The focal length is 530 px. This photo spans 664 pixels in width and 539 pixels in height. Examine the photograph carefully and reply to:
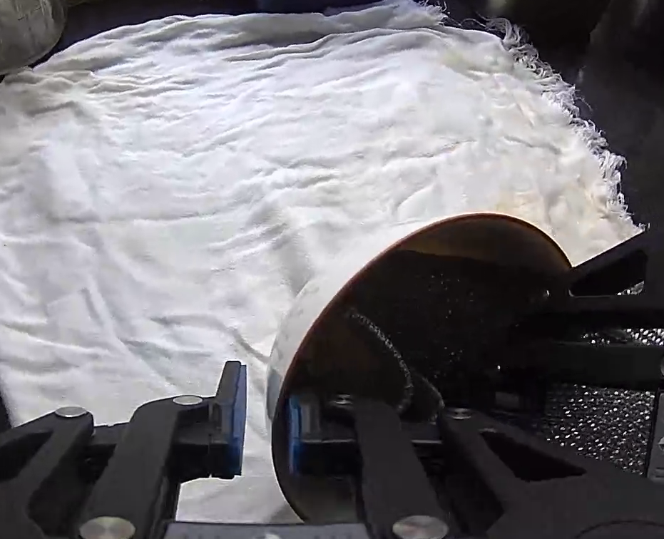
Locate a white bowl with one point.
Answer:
(303, 320)

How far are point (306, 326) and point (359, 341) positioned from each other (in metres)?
0.029

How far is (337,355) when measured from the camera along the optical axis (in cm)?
14.7

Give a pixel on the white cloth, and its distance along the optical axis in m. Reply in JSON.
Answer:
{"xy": [238, 170], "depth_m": 0.265}

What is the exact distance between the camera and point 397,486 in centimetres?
7.2

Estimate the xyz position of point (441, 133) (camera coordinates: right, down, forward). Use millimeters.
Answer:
(63, -76, 293)

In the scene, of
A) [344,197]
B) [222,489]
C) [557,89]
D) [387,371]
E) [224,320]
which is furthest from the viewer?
[557,89]

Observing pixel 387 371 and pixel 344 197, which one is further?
pixel 344 197

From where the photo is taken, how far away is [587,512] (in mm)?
62

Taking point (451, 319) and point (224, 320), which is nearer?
point (451, 319)

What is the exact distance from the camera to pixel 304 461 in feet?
0.320

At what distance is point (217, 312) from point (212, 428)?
12.7 centimetres

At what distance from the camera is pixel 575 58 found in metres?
0.359

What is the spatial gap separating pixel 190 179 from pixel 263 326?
89 millimetres

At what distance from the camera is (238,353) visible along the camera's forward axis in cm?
21.7

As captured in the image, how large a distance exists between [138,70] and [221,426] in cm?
27.4

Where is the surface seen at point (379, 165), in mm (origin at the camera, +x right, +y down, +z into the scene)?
(25, -54, 276)

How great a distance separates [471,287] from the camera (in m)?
0.156

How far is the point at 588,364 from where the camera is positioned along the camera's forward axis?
0.429 feet
